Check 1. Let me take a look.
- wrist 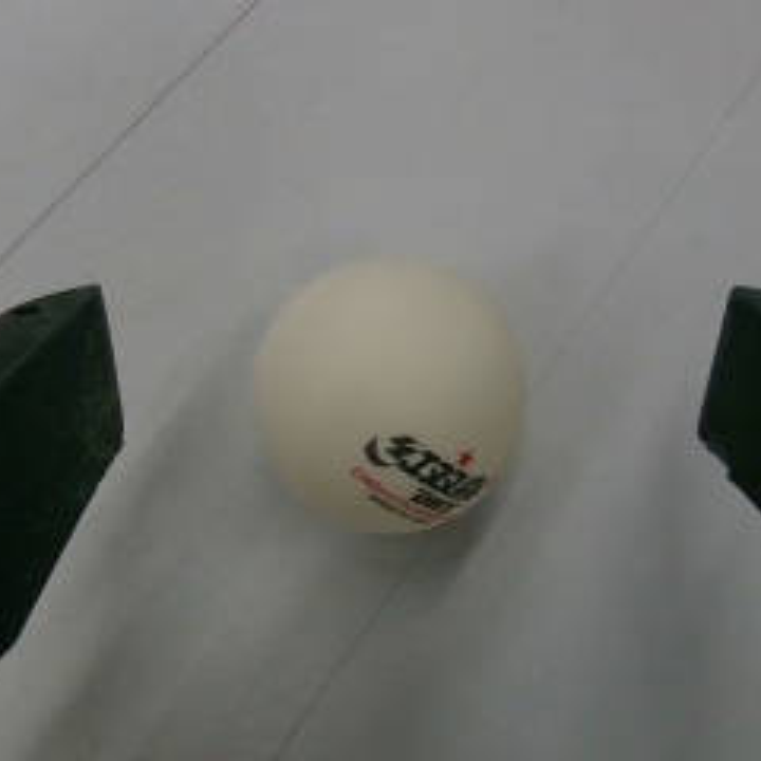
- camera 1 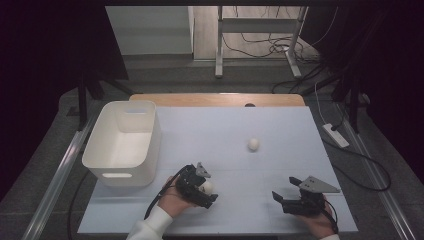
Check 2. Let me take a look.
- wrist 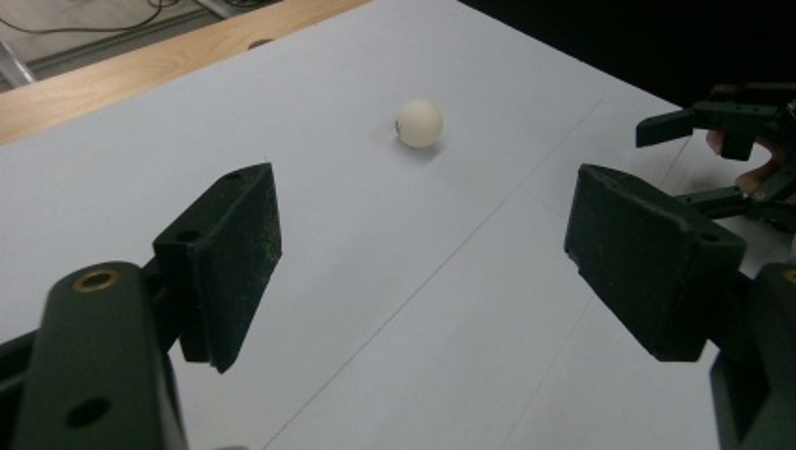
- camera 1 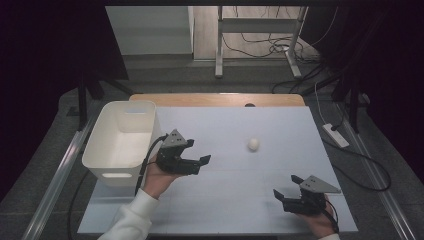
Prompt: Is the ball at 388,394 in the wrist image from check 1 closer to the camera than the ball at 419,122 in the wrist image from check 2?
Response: yes

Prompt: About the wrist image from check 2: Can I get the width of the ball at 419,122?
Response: 38 millimetres

